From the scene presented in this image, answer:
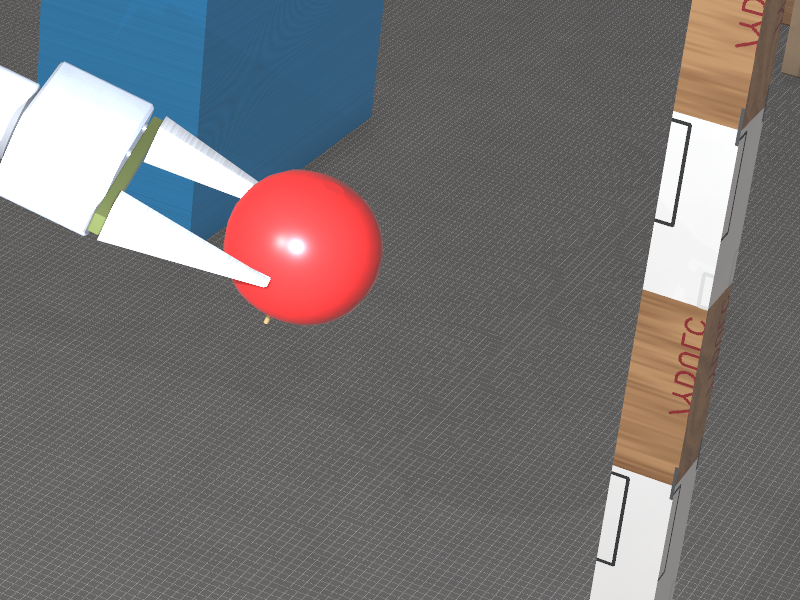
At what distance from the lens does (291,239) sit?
1218mm

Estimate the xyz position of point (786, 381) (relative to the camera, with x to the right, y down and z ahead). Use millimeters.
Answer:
(461, 97, 3091)

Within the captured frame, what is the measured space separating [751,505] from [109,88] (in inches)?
66.77

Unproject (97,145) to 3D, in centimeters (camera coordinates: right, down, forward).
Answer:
(-14.1, -7.2, 120.9)

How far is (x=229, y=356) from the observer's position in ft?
9.86

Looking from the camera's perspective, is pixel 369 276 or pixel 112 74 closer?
pixel 369 276

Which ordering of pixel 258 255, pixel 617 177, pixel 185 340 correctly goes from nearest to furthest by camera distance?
pixel 258 255, pixel 185 340, pixel 617 177

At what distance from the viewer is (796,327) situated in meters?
3.21

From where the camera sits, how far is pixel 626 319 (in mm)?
3184

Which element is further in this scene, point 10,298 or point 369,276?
point 10,298

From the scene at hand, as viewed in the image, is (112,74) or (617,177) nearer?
(112,74)

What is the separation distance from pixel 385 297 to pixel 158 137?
6.194 feet

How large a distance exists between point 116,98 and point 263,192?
0.09 m

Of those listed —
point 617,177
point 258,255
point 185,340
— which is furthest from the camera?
point 617,177

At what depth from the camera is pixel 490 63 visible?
3.83 metres

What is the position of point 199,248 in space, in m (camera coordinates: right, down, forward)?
(-0.093, -0.024, 1.207)

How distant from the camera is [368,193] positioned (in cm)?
341.1

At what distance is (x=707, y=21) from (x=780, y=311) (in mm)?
1617

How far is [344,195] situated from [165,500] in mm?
1531

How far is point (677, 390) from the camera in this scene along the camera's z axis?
178.4 cm

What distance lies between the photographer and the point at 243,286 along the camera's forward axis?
1.24m

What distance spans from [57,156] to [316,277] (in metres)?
0.13

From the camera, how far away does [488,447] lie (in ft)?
9.48
